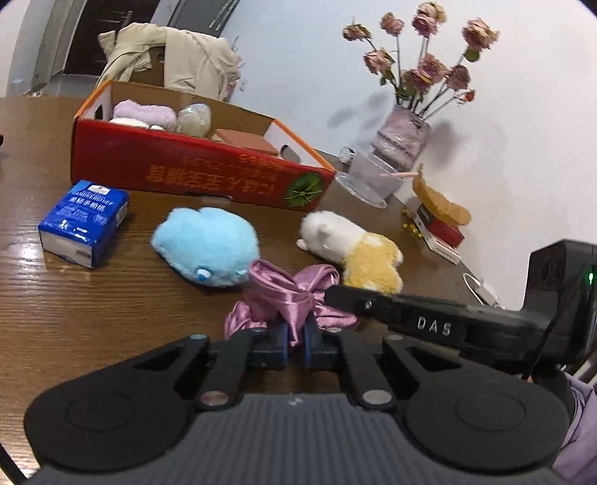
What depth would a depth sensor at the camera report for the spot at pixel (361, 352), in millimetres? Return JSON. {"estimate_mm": 84}
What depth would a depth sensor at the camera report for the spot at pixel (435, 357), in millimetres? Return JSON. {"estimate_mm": 78}
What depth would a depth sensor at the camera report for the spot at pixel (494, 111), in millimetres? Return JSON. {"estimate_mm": 543}
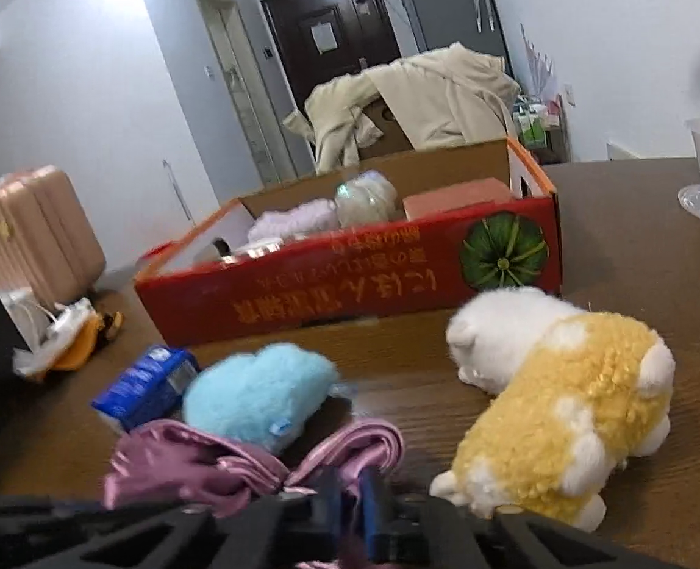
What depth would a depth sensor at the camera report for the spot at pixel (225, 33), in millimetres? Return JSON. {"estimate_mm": 3509}
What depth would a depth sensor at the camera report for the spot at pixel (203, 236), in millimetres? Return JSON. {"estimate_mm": 457}
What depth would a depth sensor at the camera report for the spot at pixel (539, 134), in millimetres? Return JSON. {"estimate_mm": 1714}
